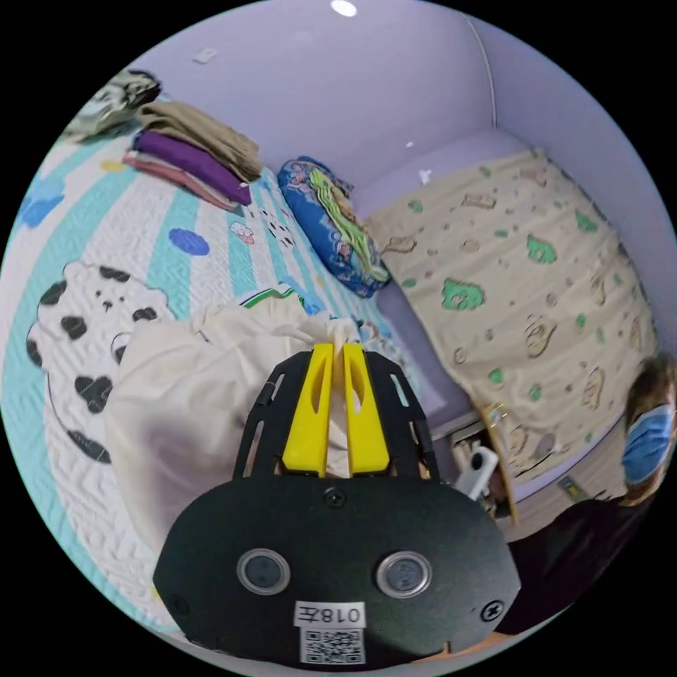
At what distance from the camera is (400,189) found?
4.792ft

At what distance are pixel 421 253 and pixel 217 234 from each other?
1.264 metres

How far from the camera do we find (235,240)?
17.29 inches

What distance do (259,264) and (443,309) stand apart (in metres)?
1.088

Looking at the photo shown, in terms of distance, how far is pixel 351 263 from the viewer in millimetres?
1024

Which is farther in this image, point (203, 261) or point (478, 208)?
point (478, 208)

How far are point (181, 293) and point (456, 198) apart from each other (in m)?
1.805

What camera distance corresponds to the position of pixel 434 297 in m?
1.172

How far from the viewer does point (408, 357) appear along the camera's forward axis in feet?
4.272

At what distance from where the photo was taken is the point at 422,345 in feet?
4.113

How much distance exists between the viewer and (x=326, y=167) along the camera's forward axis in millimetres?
1317

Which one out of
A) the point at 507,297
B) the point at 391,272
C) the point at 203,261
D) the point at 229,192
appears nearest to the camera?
the point at 203,261

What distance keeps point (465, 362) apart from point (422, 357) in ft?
0.937

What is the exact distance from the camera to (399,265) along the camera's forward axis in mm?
1300

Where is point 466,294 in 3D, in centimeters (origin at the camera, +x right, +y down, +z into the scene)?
(78.5, -32.2, 108.9)

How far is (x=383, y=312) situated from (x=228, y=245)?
116.4cm

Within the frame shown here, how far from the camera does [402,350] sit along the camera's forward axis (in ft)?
4.338

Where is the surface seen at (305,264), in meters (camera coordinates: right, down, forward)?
(-0.156, -0.342, 0.794)

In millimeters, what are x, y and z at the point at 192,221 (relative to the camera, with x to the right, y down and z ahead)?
(-338, -279, 317)

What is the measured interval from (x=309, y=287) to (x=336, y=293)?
0.910 feet

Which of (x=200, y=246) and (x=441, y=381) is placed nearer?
(x=200, y=246)

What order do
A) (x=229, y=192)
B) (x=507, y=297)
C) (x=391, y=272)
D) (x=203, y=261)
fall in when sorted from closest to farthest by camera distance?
1. (x=203, y=261)
2. (x=229, y=192)
3. (x=507, y=297)
4. (x=391, y=272)

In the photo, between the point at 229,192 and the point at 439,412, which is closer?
the point at 229,192
